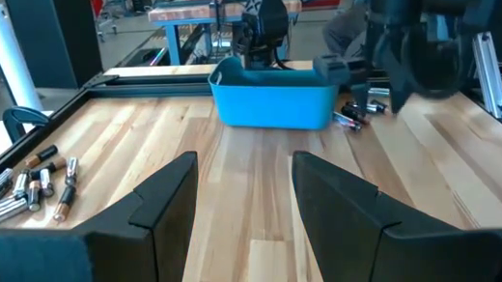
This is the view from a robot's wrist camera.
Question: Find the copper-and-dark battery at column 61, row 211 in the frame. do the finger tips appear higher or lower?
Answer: higher

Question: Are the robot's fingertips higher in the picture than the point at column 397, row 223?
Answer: yes

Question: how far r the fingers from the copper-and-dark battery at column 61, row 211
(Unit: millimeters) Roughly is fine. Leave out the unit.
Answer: 340

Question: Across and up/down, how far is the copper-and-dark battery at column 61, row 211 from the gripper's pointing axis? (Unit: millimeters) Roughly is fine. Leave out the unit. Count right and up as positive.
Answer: [-200, -181]

